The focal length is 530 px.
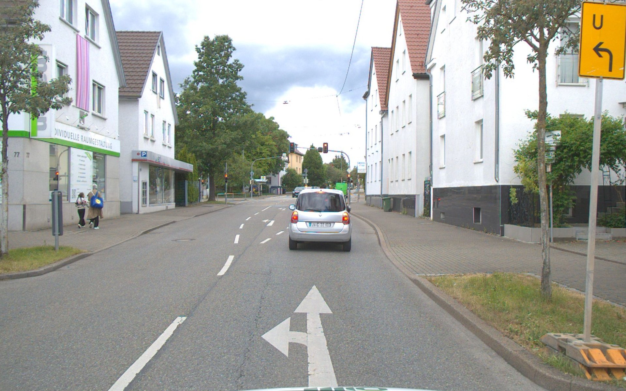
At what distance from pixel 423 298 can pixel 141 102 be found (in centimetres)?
2724

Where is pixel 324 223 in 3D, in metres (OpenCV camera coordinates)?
(0.16, 0.75, 13.14)

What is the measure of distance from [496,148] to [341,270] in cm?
917

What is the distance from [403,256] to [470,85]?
31.4ft

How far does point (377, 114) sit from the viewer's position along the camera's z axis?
43.1m

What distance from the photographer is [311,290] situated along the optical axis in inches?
322

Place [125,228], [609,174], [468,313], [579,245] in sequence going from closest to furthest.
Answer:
[468,313], [579,245], [609,174], [125,228]

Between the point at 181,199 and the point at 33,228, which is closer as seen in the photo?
the point at 33,228

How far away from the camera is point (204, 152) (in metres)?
53.7

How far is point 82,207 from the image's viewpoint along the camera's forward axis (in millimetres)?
20053

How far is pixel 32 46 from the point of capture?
34.1 feet

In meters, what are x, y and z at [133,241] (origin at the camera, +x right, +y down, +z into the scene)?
(-5.98, 1.51, 17.03)

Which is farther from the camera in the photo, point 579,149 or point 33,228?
point 33,228

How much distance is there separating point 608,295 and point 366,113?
4261 centimetres

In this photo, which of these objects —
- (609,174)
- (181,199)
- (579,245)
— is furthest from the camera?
(181,199)

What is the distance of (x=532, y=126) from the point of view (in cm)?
1671

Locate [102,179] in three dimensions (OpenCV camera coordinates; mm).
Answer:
(-10495, -596, 25643)

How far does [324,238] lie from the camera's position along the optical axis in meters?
13.1

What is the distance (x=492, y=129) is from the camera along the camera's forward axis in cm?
1754

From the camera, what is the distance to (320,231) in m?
13.1

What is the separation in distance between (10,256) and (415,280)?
8.06 m

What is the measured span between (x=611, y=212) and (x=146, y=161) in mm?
24295

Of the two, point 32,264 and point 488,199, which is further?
point 488,199
